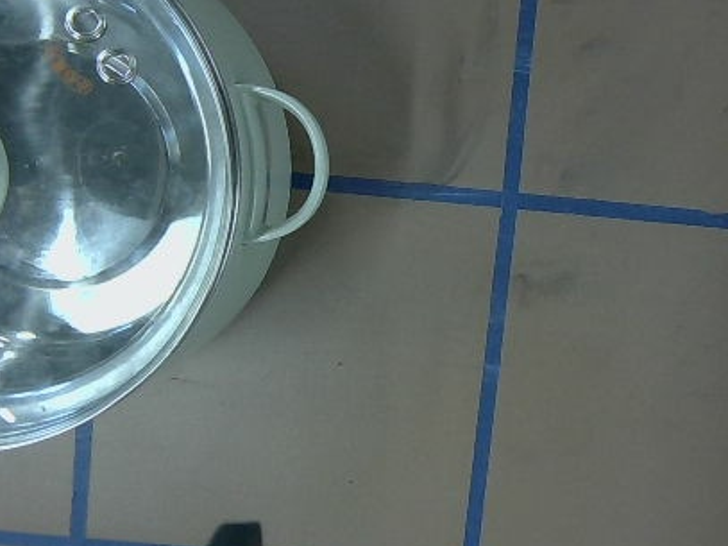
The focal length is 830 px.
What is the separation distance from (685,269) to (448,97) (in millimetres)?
179

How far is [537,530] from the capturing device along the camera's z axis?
52.3 cm

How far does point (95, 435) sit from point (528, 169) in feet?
1.02

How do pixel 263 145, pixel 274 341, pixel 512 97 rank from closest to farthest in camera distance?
1. pixel 263 145
2. pixel 512 97
3. pixel 274 341

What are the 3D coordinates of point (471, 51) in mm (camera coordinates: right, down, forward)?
(63, -131, 479)

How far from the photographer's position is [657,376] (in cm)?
50.1

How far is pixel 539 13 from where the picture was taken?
47.2 centimetres

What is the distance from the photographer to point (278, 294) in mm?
513

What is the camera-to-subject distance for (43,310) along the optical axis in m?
0.41

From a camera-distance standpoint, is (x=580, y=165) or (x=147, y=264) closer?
(x=147, y=264)

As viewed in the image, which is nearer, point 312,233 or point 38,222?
point 38,222

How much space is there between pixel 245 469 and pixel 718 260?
319mm

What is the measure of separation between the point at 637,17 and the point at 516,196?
128 millimetres

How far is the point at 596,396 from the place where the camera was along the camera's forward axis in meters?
0.51

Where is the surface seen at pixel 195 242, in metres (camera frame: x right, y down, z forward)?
(-0.077, -0.014, 0.391)

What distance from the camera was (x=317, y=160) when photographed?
14.97 inches

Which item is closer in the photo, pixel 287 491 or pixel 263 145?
pixel 263 145

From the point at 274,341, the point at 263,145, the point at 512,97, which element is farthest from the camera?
the point at 274,341

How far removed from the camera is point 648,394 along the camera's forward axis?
503 mm

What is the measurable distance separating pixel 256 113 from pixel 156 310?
102 millimetres

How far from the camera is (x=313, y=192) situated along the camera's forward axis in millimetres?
374

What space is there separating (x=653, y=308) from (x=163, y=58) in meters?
0.31

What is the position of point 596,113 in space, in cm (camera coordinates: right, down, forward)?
(13.8, -9.5, 47.9)
